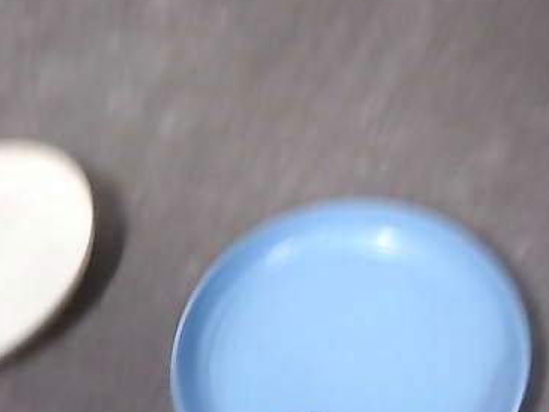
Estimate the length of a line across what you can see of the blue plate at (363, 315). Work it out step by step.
Actual size ≈ 20.1 cm
Edges: (172, 369), (529, 346)
Size in pixels = √((529 - 172)² + (369 - 346)²) = 358 px
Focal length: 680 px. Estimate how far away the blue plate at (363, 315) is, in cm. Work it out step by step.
Distance = focal length × actual size / size in pixels = 680 × 20.1 / 358 = 38.2 cm
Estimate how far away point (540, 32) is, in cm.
51.2
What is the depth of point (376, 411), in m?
0.378
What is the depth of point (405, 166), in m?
0.473
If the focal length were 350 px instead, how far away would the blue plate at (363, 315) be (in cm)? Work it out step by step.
Distance = focal length × actual size / size in pixels = 350 × 20.1 / 358 = 19.7 cm
